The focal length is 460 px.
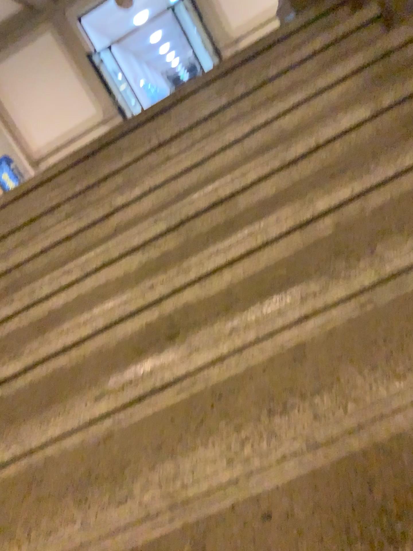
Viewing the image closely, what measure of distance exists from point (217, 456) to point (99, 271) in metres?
1.11

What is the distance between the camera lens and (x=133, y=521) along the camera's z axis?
1271 mm

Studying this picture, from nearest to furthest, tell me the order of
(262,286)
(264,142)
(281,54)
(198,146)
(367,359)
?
(367,359) < (262,286) < (264,142) < (198,146) < (281,54)

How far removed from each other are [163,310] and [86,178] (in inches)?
49.3

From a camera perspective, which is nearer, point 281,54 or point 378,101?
point 378,101

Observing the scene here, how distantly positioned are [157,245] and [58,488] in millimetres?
997

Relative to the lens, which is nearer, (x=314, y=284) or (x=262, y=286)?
(x=314, y=284)

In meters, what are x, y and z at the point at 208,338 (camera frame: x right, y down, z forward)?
(0.01, 0.21, 1.44)

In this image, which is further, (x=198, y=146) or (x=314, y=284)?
(x=198, y=146)

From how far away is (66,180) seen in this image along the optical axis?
8.93ft

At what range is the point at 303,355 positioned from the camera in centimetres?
133

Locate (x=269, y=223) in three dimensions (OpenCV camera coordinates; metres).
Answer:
(0.24, -0.17, 1.71)

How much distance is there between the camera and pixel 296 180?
1.76m

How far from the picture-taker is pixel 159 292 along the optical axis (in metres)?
1.75

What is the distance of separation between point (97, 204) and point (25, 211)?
0.56 metres

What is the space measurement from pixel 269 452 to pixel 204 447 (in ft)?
0.56

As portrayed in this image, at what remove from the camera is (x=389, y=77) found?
6.20 feet

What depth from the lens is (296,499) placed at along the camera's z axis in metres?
1.09

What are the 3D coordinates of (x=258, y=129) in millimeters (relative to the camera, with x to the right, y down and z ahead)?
(239, -635, 2076)

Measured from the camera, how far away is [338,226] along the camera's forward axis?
1574 mm

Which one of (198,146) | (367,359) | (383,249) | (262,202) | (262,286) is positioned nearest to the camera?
(367,359)

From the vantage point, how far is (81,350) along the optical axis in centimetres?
182

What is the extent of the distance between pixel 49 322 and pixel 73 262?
32 centimetres
